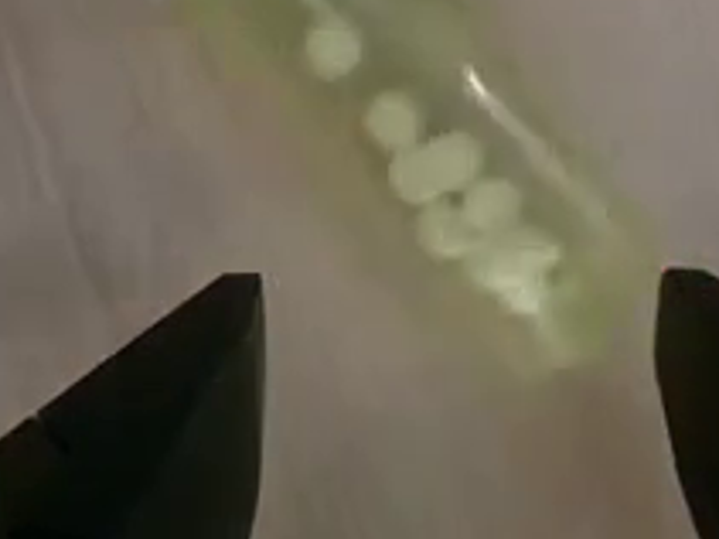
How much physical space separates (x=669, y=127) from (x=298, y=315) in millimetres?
52

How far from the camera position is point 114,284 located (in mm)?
116

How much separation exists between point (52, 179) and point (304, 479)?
0.134 feet

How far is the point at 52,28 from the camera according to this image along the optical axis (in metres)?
0.12

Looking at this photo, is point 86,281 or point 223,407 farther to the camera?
point 86,281

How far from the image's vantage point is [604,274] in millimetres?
131

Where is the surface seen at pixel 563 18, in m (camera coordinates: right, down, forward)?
(0.025, -0.031, 0.133)

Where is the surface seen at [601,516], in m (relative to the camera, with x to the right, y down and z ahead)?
(0.027, 0.028, 0.129)

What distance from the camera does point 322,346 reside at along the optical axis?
12.2 cm

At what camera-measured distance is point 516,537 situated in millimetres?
126

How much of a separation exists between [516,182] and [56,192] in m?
0.05

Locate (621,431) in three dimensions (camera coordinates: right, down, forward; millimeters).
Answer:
(30, 18, 130)

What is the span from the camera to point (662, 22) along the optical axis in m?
0.14

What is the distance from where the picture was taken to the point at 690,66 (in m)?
0.14

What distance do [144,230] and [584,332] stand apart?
0.169ft

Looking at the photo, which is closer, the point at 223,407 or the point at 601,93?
the point at 223,407

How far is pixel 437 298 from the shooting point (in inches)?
4.95

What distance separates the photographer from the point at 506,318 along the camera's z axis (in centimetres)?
12.8

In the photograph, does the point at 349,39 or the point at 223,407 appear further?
the point at 349,39
